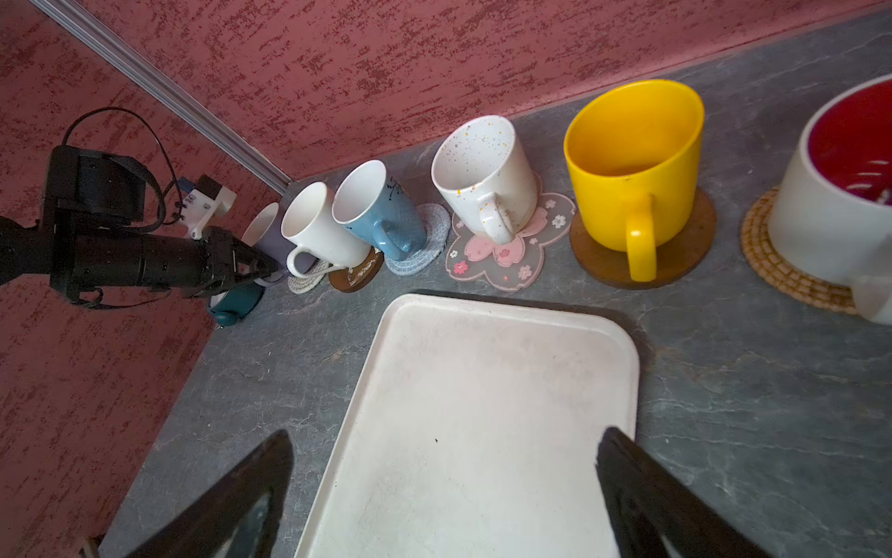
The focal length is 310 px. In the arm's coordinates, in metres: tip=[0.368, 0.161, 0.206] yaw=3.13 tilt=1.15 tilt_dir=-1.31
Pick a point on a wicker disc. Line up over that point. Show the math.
Wicker disc: at (772, 261)
Where the gripper would land: (576, 486)
Offset right in the image ≈ 0.165 m
Offset up in the image ≈ 0.123 m
Image right, in the arm's axes = (cos(yaw), sin(yaw)) = (cos(3.13), sin(3.13)) = (-1.000, 0.012)
Image up, in the arm's axes = (-sin(yaw), cos(yaw)) = (-0.012, -1.000)
Move = offset right × image right + offset up × image up = 0.165 × (-1.000, 0.012) + 0.123 × (-0.012, -1.000) = (-0.166, -0.121) m
Target = tip + move = (0.368, 0.161) + (-0.166, -0.121) = (0.202, 0.040) m
Distance to move = √((-0.166)² + (-0.121)²) = 0.205 m
Lined up before the move (within 0.02 m)? 0.205 ≥ 0.02, so no
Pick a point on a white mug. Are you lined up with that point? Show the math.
White mug: at (319, 231)
Where the gripper would land: (576, 486)
Offset right in the image ≈ -0.222 m
Offset up in the image ≈ 0.246 m
Image right, in the arm's axes = (cos(yaw), sin(yaw)) = (cos(3.13), sin(3.13)) = (-1.000, 0.012)
Image up, in the arm's axes = (-sin(yaw), cos(yaw)) = (-0.012, -1.000)
Move = offset right × image right + offset up × image up = -0.222 × (-1.000, 0.012) + 0.246 × (-0.012, -1.000) = (0.219, -0.249) m
Target = tip + move = (0.368, 0.161) + (0.219, -0.249) = (0.587, -0.088) m
Distance to move = √(0.219² + (-0.249)²) = 0.332 m
Lined up (within 0.02 m)? 0.332 ≥ 0.02, so no
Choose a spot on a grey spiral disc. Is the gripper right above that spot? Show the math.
Grey spiral disc: at (423, 242)
Where the gripper would land: (576, 486)
Offset right in the image ≈ -0.129 m
Offset up in the image ≈ 0.255 m
Image right, in the arm's axes = (cos(yaw), sin(yaw)) = (cos(3.13), sin(3.13)) = (-1.000, 0.012)
Image up, in the arm's axes = (-sin(yaw), cos(yaw)) = (-0.012, -1.000)
Move = offset right × image right + offset up × image up = -0.129 × (-1.000, 0.012) + 0.255 × (-0.012, -1.000) = (0.126, -0.257) m
Target = tip + move = (0.368, 0.161) + (0.126, -0.257) = (0.494, -0.096) m
Distance to move = √(0.126² + (-0.257)²) = 0.286 m
Lined up (within 0.02 m)? 0.286 ≥ 0.02, so no
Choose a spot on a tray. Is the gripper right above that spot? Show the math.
Tray: at (482, 387)
Where the gripper would land: (576, 486)
Offset right in the image ≈ -0.067 m
Offset up in the image ≈ 0.075 m
Image right, in the arm's axes = (cos(yaw), sin(yaw)) = (cos(3.13), sin(3.13)) = (-1.000, 0.012)
Image up, in the arm's axes = (-sin(yaw), cos(yaw)) = (-0.012, -1.000)
Move = offset right × image right + offset up × image up = -0.067 × (-1.000, 0.012) + 0.075 × (-0.012, -1.000) = (0.066, -0.076) m
Target = tip + move = (0.368, 0.161) + (0.066, -0.076) = (0.434, 0.085) m
Distance to move = √(0.066² + (-0.076)²) = 0.101 m
Lined up (within 0.02 m)? 0.101 ≥ 0.02, so no
